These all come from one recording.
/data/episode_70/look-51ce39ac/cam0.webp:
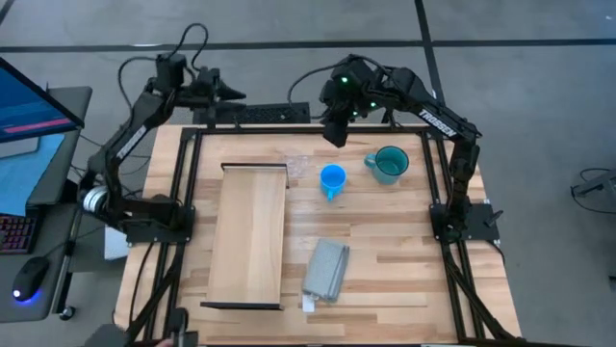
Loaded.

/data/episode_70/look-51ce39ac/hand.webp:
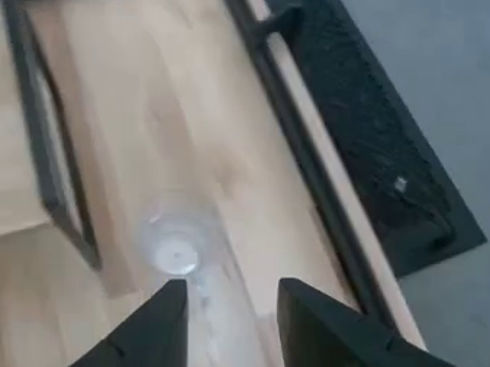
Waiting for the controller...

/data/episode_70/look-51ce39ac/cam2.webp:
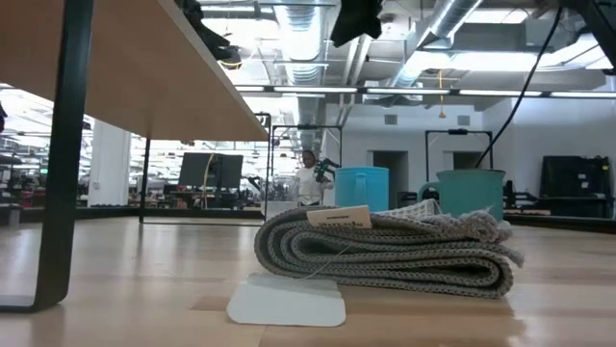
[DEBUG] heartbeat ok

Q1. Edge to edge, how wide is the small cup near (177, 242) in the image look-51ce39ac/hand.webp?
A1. Best guess: 79 millimeters.

